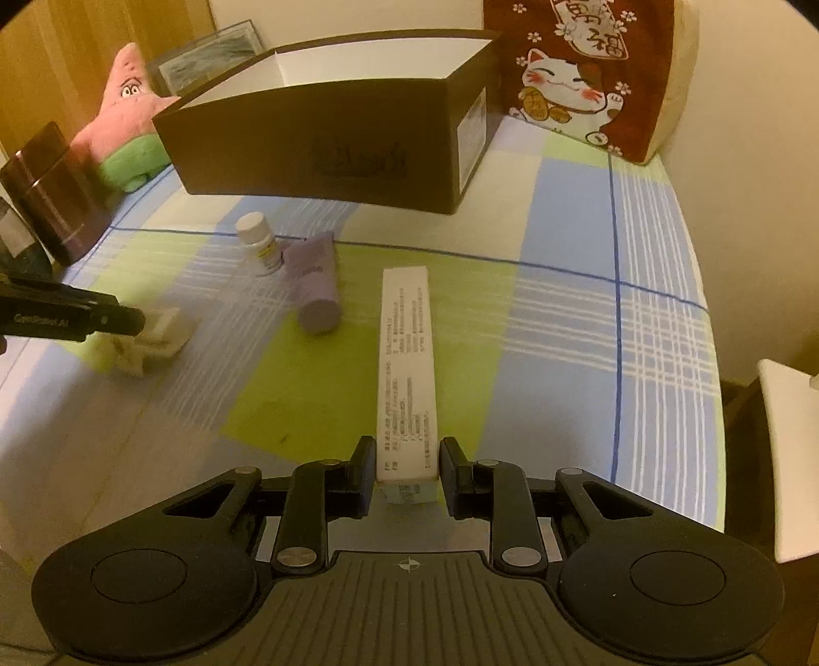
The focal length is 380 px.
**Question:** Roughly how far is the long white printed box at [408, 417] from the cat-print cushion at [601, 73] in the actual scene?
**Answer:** 403 mm

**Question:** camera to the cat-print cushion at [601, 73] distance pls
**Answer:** 283 mm

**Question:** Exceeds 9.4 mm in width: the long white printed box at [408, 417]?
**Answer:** yes

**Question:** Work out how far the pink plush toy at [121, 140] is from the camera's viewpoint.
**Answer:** 360 mm

